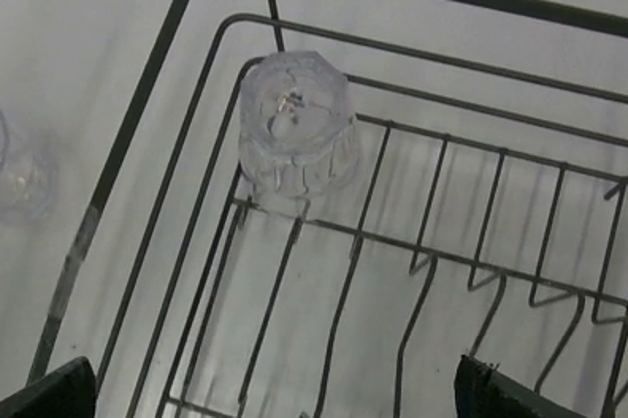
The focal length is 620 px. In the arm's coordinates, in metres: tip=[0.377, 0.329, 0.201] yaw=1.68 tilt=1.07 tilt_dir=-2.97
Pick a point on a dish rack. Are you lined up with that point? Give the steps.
Dish rack: pixel (541, 220)
Spot straight below the gripper: (315, 393)
Offset right in the image ≈ 0.122 m
Offset up in the image ≈ 0.089 m
Image right, in the arm's axes = (cos(yaw), sin(yaw)) = (cos(1.68), sin(1.68)) = (-0.109, 0.994)
Image up, in the arm's axes = (-sin(yaw), cos(yaw)) = (-0.994, -0.109)
Move = offset right × image right + offset up × image up = 0.122 × (-0.109, 0.994) + 0.089 × (-0.994, -0.109) = (-0.102, 0.112) m
New position = tip + move = (0.377, 0.329) + (-0.102, 0.112) = (0.275, 0.441) m
Distance to move = √((-0.102)² + 0.112²) = 0.151 m
Lined up (within 0.02 m)? 0.151 ≥ 0.02, so no
